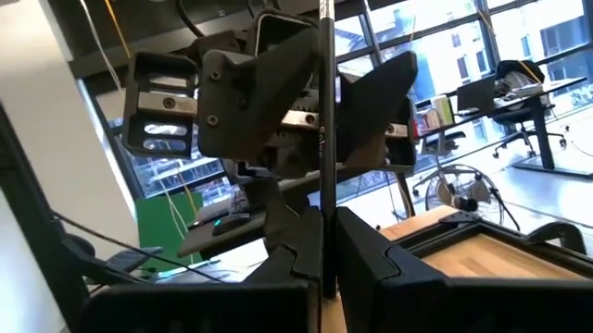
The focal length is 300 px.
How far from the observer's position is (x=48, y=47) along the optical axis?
2767 mm

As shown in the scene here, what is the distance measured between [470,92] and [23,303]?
4.123m

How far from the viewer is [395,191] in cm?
317.8

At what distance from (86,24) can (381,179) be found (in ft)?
11.456

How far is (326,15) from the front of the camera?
0.107 metres

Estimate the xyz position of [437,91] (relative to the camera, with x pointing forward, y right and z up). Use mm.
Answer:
(3565, 1626, 905)

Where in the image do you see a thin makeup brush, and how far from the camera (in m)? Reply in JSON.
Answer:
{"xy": [324, 111], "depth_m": 0.099}

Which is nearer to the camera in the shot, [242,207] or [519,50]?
[242,207]

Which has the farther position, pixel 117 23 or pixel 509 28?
pixel 509 28

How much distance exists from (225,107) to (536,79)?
3.787 metres

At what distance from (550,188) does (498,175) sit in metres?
0.665

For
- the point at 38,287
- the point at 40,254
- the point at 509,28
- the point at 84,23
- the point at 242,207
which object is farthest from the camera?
the point at 509,28

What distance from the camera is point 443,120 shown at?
225.3cm

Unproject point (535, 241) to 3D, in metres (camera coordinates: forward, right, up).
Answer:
(0.477, 0.376, -0.122)

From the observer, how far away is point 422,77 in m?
3.546

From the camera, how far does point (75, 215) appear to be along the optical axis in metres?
2.716

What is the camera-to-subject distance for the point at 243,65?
0.460 ft

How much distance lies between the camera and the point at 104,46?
9.897 ft
